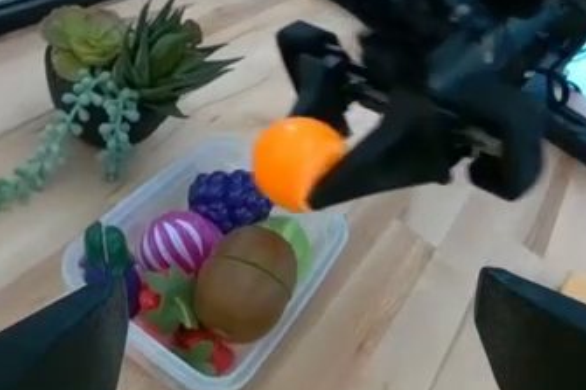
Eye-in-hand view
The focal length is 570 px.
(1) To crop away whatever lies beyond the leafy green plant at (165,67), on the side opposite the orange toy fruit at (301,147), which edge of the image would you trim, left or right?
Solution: left
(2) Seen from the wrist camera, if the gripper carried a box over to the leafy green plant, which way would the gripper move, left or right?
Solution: left
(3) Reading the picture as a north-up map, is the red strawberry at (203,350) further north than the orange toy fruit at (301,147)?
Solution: no
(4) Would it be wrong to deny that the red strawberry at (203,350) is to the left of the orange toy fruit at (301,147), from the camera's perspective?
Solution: yes
